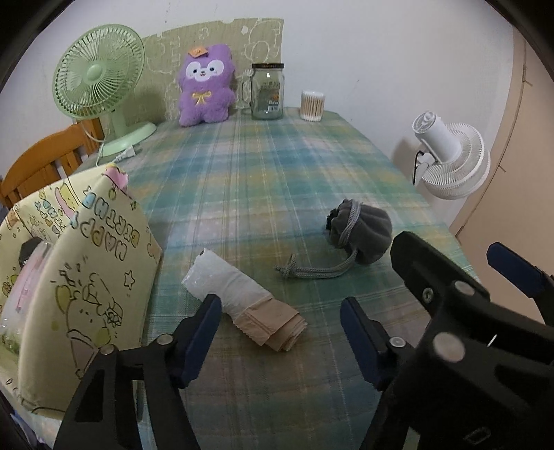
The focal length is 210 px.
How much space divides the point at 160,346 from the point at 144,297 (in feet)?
0.284

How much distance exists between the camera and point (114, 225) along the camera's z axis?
0.101 meters

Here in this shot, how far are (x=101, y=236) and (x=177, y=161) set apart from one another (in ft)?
0.820

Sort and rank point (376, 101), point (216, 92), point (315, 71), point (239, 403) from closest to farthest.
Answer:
point (239, 403), point (216, 92), point (315, 71), point (376, 101)

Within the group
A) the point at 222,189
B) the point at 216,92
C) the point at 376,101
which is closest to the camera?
the point at 222,189

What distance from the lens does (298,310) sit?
14.9cm

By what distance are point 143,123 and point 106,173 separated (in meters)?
0.496

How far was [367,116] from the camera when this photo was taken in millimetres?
544

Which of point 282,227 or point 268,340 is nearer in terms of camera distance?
point 268,340

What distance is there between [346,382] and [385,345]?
0.241ft

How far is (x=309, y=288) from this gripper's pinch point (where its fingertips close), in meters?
0.039

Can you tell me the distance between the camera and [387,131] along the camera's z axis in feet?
1.913

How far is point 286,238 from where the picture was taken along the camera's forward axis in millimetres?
194

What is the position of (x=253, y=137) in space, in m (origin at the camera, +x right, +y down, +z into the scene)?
(-0.047, -0.190, 0.353)

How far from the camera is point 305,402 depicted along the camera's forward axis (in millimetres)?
106

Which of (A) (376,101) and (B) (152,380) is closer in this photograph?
(B) (152,380)

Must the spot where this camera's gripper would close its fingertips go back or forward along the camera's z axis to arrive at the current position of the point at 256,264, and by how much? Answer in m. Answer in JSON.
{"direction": "forward", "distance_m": 0.044}

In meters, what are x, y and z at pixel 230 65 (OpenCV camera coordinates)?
(-0.114, -0.413, 0.360)

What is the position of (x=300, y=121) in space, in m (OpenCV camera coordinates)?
(0.047, -0.276, 0.431)

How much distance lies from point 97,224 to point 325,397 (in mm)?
170

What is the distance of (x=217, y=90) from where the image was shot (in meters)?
0.374

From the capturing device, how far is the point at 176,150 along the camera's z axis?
0.324 metres

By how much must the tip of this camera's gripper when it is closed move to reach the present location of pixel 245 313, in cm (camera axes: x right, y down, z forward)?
(-2.2, 1.2, 0.1)

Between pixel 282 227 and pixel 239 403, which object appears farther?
pixel 282 227

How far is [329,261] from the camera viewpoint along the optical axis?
0.588 feet

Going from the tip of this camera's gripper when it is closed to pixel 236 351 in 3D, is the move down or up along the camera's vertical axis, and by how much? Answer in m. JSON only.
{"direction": "down", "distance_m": 0.038}

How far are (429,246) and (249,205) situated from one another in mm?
185
